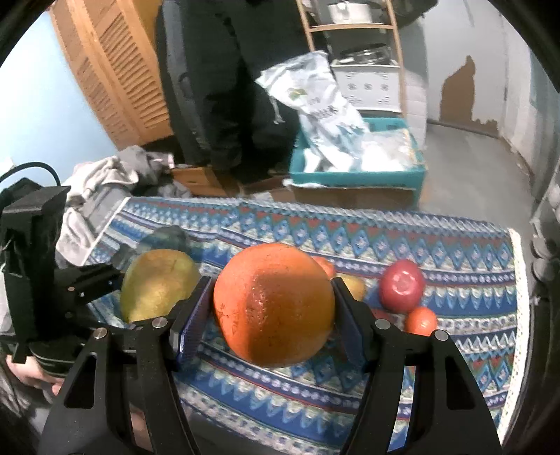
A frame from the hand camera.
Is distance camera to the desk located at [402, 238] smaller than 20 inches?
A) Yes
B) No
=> A
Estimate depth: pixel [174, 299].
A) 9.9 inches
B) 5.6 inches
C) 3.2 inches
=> B
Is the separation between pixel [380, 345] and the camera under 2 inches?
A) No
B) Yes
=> A
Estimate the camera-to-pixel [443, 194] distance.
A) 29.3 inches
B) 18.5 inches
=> A
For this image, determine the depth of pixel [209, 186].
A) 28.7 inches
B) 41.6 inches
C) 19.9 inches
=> B
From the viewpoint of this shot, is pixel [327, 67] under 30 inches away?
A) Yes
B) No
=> A
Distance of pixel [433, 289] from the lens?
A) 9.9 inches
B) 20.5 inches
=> A
